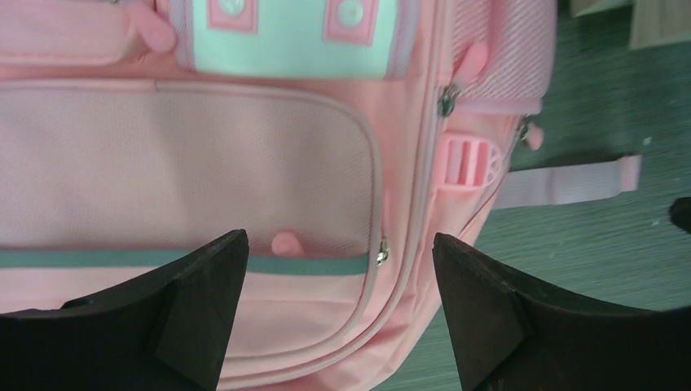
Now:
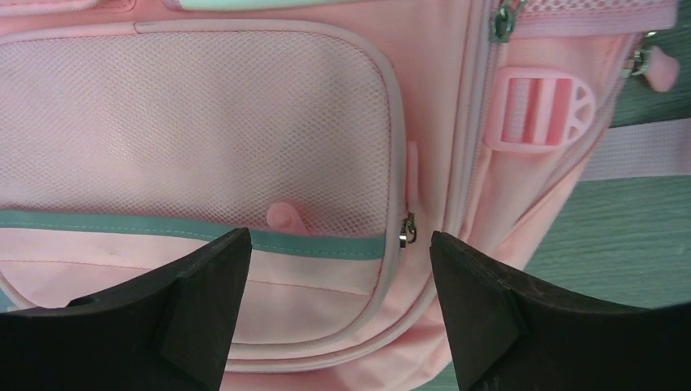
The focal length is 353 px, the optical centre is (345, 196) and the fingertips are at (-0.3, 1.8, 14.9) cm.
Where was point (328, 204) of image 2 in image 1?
[322, 232]
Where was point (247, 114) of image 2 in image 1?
[251, 160]
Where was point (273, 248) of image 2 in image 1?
[276, 270]
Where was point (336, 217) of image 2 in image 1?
[329, 242]
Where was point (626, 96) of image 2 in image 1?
[516, 153]
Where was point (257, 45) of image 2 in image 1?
[264, 106]
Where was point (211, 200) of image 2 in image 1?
[215, 232]
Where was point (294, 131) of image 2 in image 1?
[292, 174]
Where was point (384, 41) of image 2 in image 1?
[364, 111]
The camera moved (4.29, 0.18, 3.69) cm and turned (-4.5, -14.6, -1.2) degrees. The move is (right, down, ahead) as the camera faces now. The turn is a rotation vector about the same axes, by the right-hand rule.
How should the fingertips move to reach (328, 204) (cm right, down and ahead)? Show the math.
Match in image 1: (322, 232)
Lens distortion: small
Without the rotation = (322, 232) rotated by (4.5, 14.6, 1.2) degrees = (412, 205)
Shift in x = 412 - 328 = 84 px
Pixels from centre = 412 - 345 = 67 px
Depth = (focal length * move right - pixels from centre * move ahead) / shift = (353 * 4.29 - 67 * 3.69) / 84 = (1514.37 - 247.23) / 84 = 1267.14 / 84 = 15.1 cm
Right of the camera = (x - centre x) * depth / focal length = (328 - 345) * 15.1 / 353 = -0.7 cm
Down from the camera = (y - centre y) * depth / focal length = (204 - 196) * 15.1 / 353 = 0.3 cm
From the fingertips = (right, down, depth) - fingertips = (-0.7, 0.3, 15.1) - (-0.3, 1.8, 14.9) = (-0.4, -1.5, 0.2) cm
Between the fingers? maybe
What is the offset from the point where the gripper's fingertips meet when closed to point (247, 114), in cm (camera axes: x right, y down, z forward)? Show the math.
Match in image 1: (251, 160)
Lens distortion: small
Without the rotation = (251, 160) rotated by (4.5, 14.6, 1.2) degrees = (344, 132)
Shift in x = 344 - 247 = 97 px
Pixels from centre = 344 - 345 = -1 px
Depth = (focal length * move right - pixels from centre * move ahead) / shift = (353 * 4.29 - (-1) * 3.69) / 97 = (1514.37 - (-3.69)) / 97 = 1518.06 / 97 = 15.7 cm
Right of the camera = (x - centre x) * depth / focal length = (247 - 345) * 15.7 / 353 = -4.4 cm
Down from the camera = (y - centre y) * depth / focal length = (114 - 196) * 15.7 / 353 = -3.6 cm
From the fingertips = (right, down, depth) - fingertips = (-4.4, -3.6, 15.7) - (-0.3, 1.8, 14.9) = (-4.1, -5.4, 0.8) cm
Between the fingers? no
